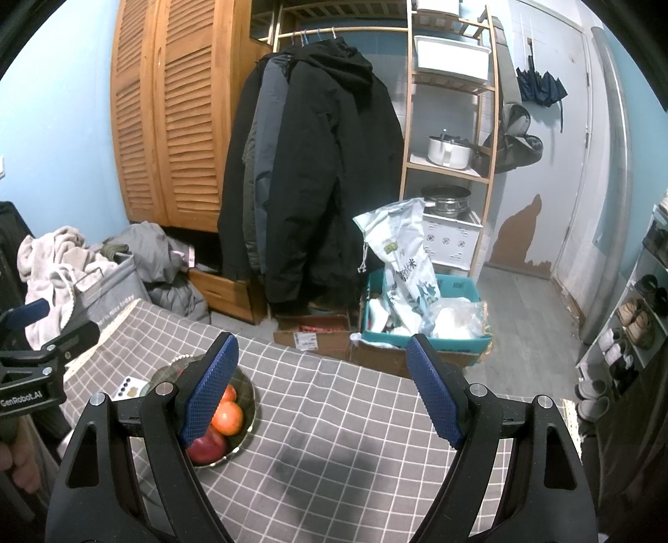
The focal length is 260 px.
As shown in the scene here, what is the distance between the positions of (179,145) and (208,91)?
22.9 cm

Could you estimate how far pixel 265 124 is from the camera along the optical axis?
57.7 centimetres

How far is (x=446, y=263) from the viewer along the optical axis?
79.0cm

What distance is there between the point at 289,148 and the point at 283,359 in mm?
480

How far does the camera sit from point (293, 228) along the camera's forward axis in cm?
62.6

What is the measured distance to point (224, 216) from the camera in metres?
0.730

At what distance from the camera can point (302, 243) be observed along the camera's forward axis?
0.675 metres

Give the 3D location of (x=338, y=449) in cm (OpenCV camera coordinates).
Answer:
(2.5, 28.8, 34.3)

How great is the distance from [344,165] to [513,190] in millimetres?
1300

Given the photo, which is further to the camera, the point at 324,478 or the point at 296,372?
the point at 296,372

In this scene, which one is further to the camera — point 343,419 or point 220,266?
point 220,266

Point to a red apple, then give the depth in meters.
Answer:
(206, 449), 0.278 meters

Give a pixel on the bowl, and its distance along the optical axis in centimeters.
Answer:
(249, 397), 41.0 centimeters

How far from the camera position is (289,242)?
0.650 metres

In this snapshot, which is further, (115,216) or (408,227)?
(115,216)

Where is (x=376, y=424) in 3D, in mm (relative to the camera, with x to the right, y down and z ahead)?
(93, 268, 385)

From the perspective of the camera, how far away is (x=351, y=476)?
30.5 centimetres

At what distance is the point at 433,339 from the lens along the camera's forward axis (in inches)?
22.33

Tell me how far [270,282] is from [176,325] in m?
0.285
